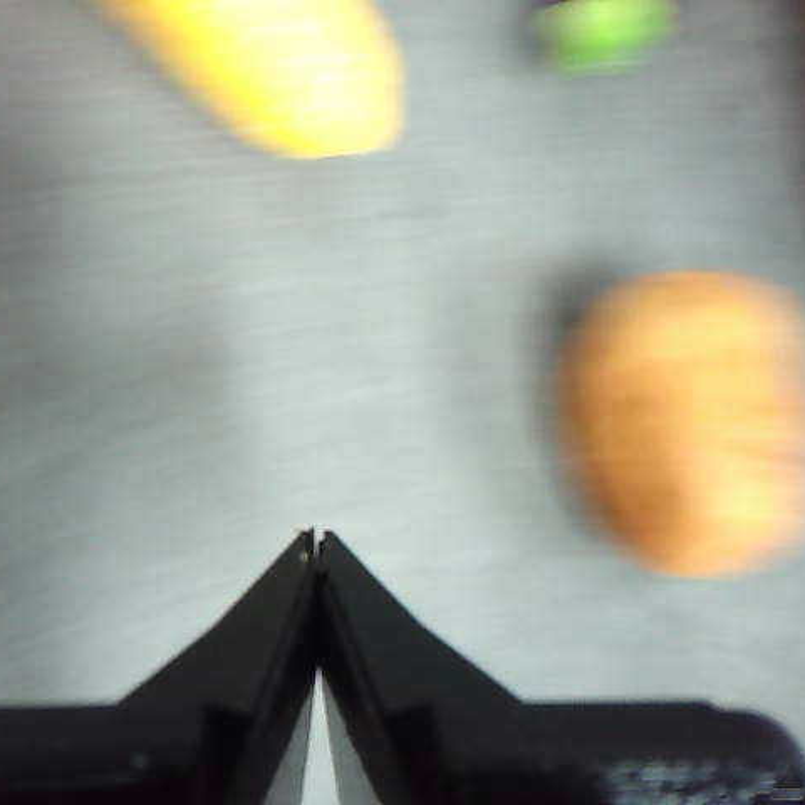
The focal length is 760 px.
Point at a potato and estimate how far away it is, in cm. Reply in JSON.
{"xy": [698, 420], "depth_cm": 21.1}
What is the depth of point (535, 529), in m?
0.241
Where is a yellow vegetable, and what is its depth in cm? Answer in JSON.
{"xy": [270, 67], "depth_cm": 19.2}
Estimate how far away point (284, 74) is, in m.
0.193
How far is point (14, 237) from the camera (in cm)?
19.2
